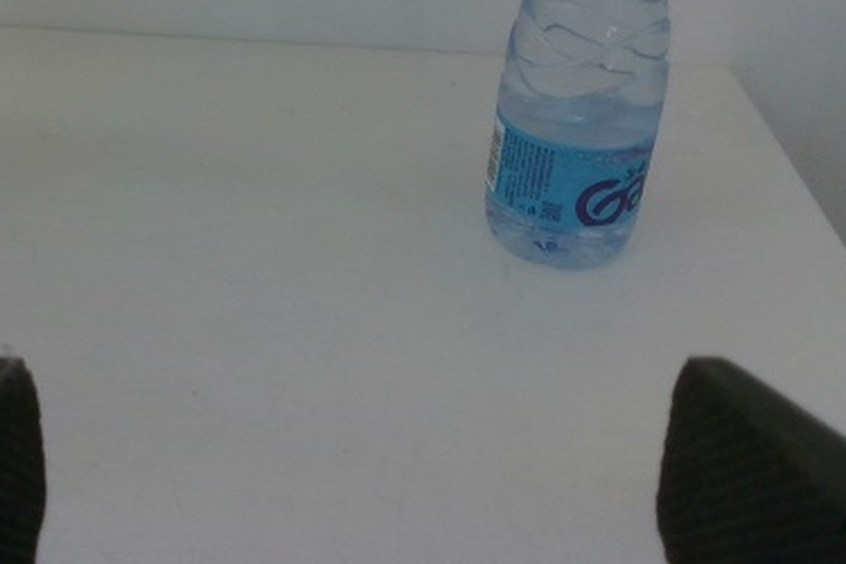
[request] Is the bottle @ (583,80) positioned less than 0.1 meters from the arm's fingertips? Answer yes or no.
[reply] no
